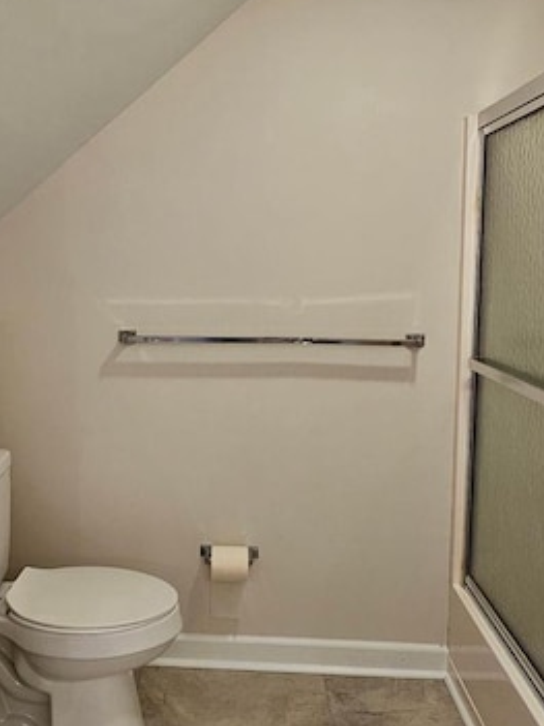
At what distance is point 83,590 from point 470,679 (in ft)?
3.59

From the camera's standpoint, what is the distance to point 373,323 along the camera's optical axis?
2.05 metres

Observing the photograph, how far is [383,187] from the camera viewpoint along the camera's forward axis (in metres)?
1.99

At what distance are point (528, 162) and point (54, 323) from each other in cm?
136

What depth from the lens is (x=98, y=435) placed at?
2049mm

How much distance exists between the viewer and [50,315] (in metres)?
1.99

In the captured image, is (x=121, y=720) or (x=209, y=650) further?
(x=209, y=650)

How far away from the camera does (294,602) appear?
2.17 meters

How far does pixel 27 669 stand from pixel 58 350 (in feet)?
2.81

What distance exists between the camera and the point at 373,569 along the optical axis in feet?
7.11

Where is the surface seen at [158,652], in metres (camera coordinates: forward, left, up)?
(1.67, 0.29, -0.69)

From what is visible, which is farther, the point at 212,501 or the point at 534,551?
the point at 212,501

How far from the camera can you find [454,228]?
79.7 inches

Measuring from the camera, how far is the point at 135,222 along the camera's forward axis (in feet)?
6.42

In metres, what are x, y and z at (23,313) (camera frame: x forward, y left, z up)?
(1.98, 0.76, 0.15)

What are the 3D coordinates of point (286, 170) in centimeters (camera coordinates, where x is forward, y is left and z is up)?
(196, -3, 56)

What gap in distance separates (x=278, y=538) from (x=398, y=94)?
4.45ft

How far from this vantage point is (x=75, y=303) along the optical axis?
1.99 meters

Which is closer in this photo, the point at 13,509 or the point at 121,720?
the point at 121,720

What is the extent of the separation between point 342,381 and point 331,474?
28cm

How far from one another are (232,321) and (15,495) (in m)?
0.86
